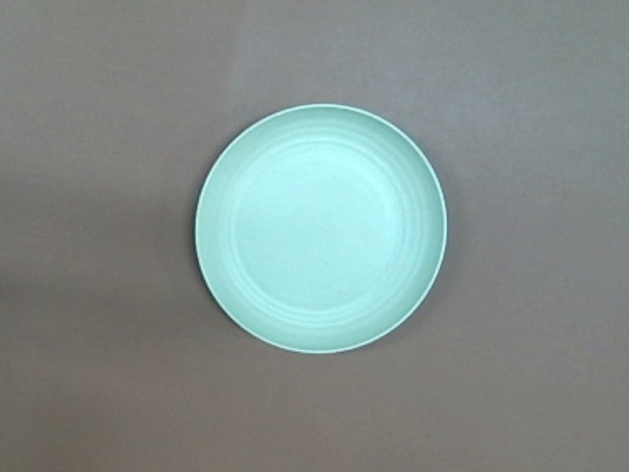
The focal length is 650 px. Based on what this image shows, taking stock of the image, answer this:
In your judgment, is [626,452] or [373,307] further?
[626,452]

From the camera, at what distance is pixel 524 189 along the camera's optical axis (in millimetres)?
613

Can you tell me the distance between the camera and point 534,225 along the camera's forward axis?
61.8 centimetres

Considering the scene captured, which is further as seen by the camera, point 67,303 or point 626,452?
point 626,452

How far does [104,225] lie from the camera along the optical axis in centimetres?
60.1

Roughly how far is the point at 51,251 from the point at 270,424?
0.899 ft

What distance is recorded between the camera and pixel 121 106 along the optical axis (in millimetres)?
588

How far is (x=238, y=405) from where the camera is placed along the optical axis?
0.628 meters

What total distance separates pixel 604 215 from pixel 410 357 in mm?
215

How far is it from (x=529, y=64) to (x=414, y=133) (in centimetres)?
11.2

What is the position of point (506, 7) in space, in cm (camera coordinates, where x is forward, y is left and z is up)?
(59.2, -16.0, 19.2)

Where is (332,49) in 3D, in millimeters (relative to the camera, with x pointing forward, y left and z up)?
(590, -14, 162)

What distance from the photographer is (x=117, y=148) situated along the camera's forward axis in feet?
1.944

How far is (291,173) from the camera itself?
59.5 centimetres

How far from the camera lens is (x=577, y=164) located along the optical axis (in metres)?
0.612

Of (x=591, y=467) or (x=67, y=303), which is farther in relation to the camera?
(x=591, y=467)

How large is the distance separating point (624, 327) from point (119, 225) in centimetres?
48.3

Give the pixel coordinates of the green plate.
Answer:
[323, 226]
